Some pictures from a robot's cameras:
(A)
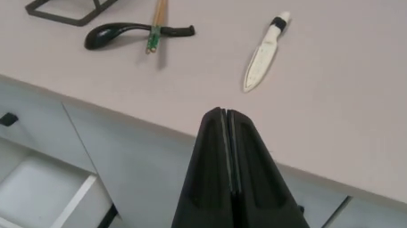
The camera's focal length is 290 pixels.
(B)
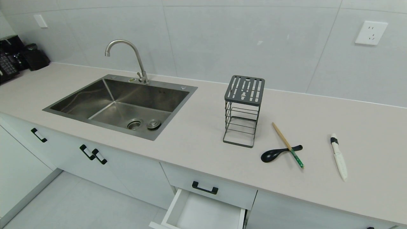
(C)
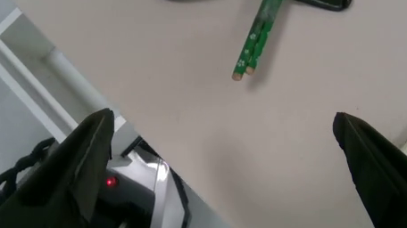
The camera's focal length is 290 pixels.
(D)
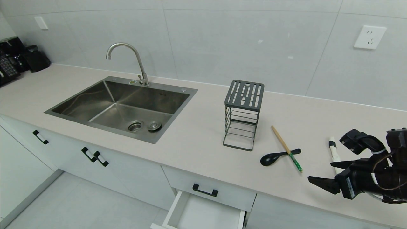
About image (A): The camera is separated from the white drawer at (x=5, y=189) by seventy-one centimetres.
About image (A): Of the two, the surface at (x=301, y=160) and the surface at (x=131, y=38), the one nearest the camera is the surface at (x=301, y=160).
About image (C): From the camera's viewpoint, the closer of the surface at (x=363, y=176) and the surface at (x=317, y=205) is the surface at (x=363, y=176).
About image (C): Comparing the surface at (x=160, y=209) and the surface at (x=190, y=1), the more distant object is the surface at (x=160, y=209).
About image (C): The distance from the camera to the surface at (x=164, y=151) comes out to twenty-five centimetres.
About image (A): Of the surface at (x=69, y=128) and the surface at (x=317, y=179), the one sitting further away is the surface at (x=69, y=128).
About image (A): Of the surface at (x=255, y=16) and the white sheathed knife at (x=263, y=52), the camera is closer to the white sheathed knife at (x=263, y=52).
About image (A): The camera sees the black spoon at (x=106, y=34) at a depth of forty-five centimetres.
